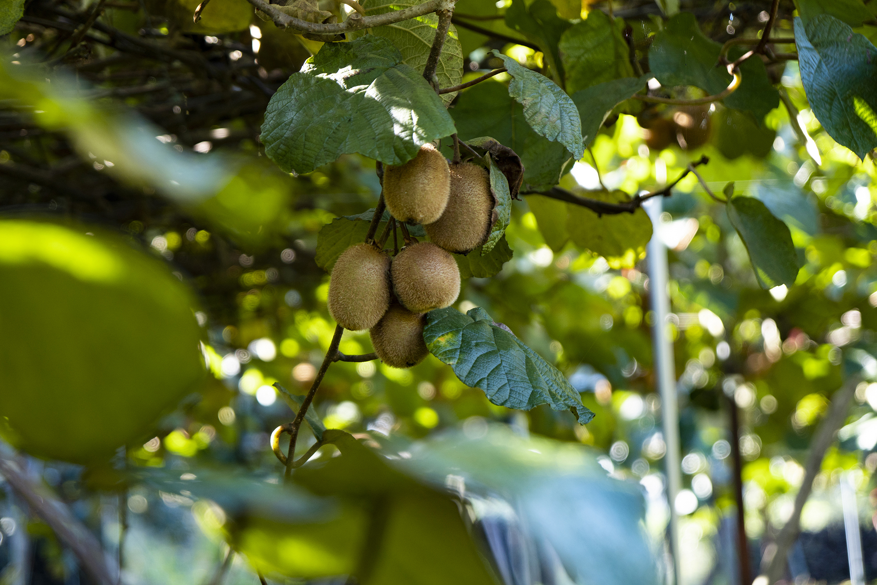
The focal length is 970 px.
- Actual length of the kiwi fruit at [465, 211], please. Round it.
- 6 cm
